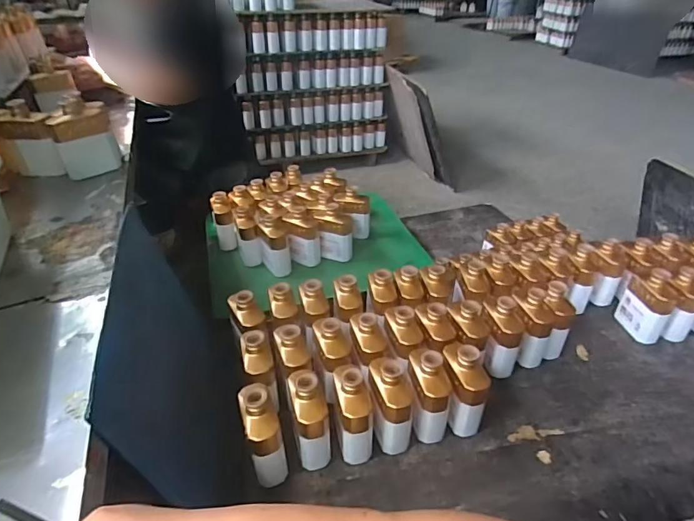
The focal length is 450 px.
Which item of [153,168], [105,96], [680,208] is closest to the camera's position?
[680,208]

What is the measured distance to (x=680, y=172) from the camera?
1250mm

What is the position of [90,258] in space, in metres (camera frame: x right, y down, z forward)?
(-0.436, -0.004, 0.768)

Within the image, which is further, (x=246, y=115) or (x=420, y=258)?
(x=246, y=115)

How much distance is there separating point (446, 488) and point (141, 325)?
596 mm

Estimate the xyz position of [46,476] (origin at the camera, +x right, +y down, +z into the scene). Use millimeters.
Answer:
(-306, 220, 460)

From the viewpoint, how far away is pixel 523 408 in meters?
0.905

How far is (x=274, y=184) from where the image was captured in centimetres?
145.3

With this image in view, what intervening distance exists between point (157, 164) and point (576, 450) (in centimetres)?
152.1

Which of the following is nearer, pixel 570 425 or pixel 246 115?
pixel 570 425

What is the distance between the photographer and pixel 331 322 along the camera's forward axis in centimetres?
88.3

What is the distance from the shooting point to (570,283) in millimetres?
1115

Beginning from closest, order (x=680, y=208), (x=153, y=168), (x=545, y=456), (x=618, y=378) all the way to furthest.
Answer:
(x=545, y=456), (x=618, y=378), (x=680, y=208), (x=153, y=168)

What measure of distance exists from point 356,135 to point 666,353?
6.170 feet

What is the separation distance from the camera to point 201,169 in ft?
5.476

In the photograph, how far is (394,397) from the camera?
2.509ft

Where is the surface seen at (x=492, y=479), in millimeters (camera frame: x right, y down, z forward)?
(267, 400, 813)

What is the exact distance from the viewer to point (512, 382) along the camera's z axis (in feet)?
3.215

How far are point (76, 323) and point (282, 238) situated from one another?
2.103 ft

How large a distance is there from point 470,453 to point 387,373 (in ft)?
0.836

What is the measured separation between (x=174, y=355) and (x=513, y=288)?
2.513ft

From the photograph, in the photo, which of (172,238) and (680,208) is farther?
(172,238)

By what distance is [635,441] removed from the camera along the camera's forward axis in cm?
85.3
